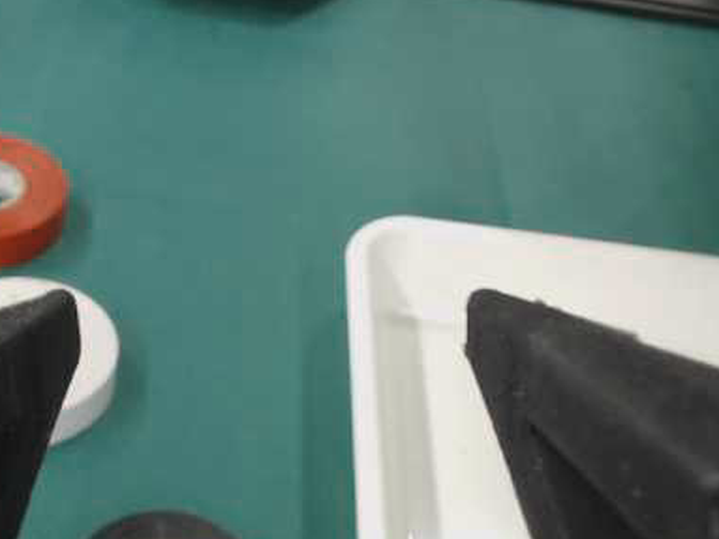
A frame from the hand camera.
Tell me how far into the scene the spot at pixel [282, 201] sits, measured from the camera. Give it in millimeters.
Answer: 594 mm
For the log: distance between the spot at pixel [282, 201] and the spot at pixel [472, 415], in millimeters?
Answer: 151 mm
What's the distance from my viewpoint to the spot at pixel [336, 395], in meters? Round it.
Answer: 0.50 m
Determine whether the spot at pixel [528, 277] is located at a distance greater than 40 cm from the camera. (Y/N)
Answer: Y
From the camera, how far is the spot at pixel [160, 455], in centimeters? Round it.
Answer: 46 cm
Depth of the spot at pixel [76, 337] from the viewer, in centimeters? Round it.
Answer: 16 cm
